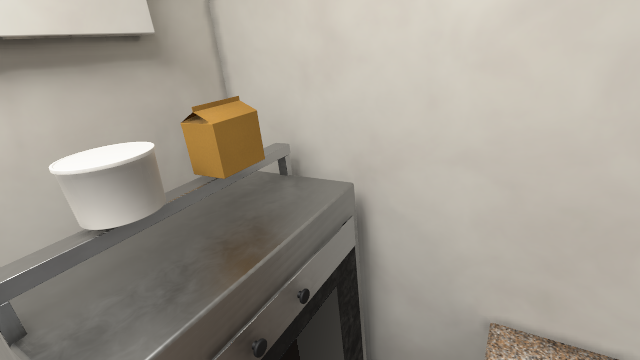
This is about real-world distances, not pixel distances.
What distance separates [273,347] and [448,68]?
906mm

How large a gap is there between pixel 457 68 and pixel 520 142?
278mm

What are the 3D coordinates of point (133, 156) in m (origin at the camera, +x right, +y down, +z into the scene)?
(-0.390, -0.049, 0.691)

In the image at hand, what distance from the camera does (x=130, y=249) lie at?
891 millimetres

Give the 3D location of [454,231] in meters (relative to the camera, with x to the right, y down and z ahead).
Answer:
(0.468, 0.179, 1.150)

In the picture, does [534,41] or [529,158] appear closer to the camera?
[534,41]

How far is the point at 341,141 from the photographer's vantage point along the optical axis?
125.1cm

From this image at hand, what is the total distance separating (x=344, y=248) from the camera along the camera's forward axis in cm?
111.4

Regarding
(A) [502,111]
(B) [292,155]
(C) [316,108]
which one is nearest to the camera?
(A) [502,111]

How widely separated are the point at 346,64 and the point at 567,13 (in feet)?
1.99

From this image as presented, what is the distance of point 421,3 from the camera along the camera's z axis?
94.5 centimetres

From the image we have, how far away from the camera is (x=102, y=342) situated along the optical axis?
59.4 centimetres

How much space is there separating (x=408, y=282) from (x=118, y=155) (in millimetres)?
1109

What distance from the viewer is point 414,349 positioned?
1452mm

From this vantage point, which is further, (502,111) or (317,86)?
(317,86)

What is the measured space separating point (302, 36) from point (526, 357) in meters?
1.31

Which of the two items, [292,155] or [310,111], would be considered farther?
[292,155]

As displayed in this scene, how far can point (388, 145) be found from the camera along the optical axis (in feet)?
3.80

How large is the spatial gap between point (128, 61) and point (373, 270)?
1201 mm

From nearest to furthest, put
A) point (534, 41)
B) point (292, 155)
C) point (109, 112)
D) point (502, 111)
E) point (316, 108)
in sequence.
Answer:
point (534, 41)
point (502, 111)
point (109, 112)
point (316, 108)
point (292, 155)

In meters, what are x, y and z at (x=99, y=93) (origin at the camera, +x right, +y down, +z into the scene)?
(-0.687, -0.269, 1.029)

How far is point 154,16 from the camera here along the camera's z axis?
3.774ft

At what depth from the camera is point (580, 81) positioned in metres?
0.83
